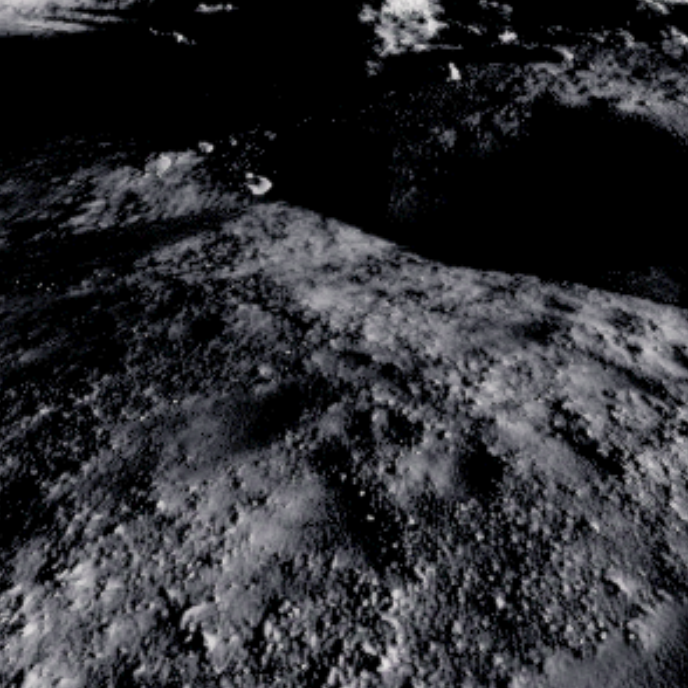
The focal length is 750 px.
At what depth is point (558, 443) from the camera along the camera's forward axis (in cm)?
645

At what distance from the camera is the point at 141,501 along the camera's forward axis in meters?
5.64

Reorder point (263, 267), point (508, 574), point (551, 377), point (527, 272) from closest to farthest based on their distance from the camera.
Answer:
point (508, 574) < point (551, 377) < point (263, 267) < point (527, 272)

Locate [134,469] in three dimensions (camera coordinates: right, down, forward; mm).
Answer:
(-1612, 982, 6072)

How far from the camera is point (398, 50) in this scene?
29037mm

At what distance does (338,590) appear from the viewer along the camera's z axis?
4.94 meters

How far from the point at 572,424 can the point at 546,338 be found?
248 cm

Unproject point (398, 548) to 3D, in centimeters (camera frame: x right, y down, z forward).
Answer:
(41, 145, 531)

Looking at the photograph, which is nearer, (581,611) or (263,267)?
(581,611)

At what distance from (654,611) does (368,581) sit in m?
1.88

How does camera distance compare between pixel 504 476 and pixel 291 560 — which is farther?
pixel 504 476

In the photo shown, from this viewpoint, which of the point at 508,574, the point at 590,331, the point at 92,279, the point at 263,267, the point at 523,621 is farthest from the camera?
the point at 263,267

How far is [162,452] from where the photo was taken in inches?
248

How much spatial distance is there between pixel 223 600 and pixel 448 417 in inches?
110

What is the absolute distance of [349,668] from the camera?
441 cm

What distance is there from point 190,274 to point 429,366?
4.66 m

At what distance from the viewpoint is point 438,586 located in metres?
5.00

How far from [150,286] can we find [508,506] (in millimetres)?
6483

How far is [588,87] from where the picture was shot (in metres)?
23.9

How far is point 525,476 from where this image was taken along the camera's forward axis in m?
6.03

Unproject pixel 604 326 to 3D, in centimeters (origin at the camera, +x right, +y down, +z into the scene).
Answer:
(356, -24, 985)

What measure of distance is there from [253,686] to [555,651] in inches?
71.2
